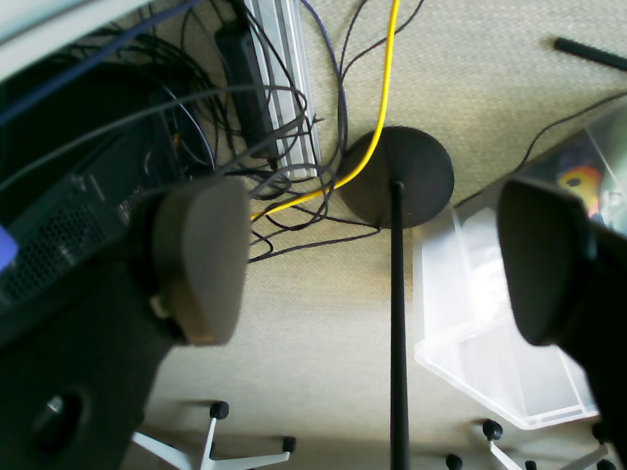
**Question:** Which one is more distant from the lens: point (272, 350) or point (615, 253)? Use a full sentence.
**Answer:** Of point (272, 350) and point (615, 253), the camera is farther from point (272, 350).

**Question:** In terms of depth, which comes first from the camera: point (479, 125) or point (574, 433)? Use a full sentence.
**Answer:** In the comparison between point (479, 125) and point (574, 433), the closer to the camera is point (479, 125).

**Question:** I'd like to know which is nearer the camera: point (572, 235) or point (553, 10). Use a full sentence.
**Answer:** Of point (572, 235) and point (553, 10), nearest the camera position is point (572, 235).

